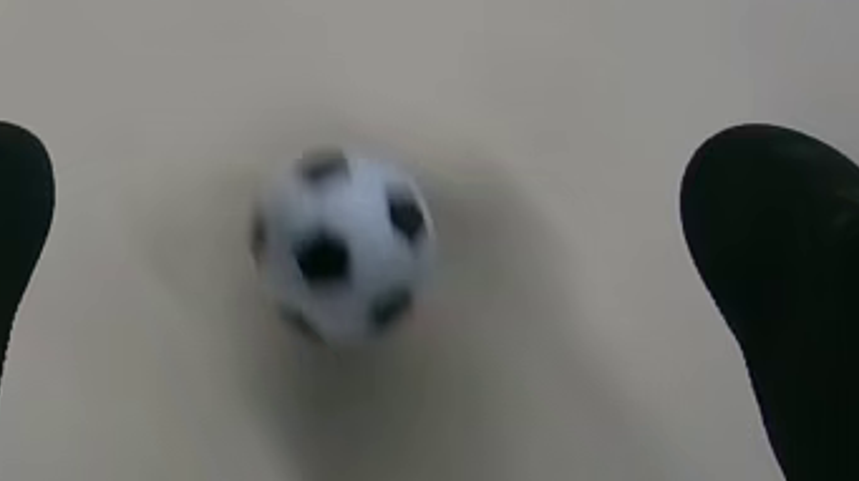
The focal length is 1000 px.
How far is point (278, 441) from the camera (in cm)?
11.5
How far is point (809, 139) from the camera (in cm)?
9.1
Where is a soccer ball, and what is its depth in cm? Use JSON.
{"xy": [343, 243], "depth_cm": 12.0}
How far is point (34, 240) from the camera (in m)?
0.099
